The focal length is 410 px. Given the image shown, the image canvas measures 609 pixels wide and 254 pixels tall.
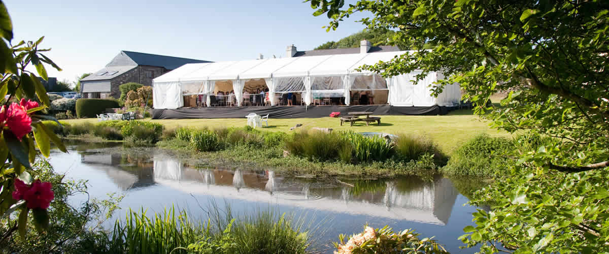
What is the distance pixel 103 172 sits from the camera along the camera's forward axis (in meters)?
9.89

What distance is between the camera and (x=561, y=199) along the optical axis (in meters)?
2.11

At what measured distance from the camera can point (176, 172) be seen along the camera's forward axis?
986cm

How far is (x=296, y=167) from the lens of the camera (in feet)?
32.6

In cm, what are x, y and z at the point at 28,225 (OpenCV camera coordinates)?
(-265, 94, 393)

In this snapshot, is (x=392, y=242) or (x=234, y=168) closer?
(x=392, y=242)

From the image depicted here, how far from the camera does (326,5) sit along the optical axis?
2.11 meters

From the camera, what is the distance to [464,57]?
2.98 metres

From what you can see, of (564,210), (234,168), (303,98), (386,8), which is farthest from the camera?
(303,98)

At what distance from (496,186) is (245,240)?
234 cm

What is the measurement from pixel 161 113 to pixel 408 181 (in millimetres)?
19072

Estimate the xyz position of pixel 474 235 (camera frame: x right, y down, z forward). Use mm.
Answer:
(688, 441, 1656)

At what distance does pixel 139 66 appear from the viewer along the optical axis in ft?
142

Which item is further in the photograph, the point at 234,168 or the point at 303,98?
the point at 303,98

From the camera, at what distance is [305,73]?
21562 mm

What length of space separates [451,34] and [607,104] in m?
0.78

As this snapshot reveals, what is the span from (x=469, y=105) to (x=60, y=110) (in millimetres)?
27071

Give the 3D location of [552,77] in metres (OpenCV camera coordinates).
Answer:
(1.10, -0.22, 1.81)

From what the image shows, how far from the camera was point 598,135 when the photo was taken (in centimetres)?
241

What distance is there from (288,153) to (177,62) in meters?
41.6

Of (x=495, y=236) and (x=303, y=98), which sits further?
(x=303, y=98)

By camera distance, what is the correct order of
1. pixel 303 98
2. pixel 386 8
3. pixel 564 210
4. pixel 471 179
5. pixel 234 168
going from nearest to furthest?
1. pixel 564 210
2. pixel 386 8
3. pixel 471 179
4. pixel 234 168
5. pixel 303 98

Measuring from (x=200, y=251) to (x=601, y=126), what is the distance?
3007 mm
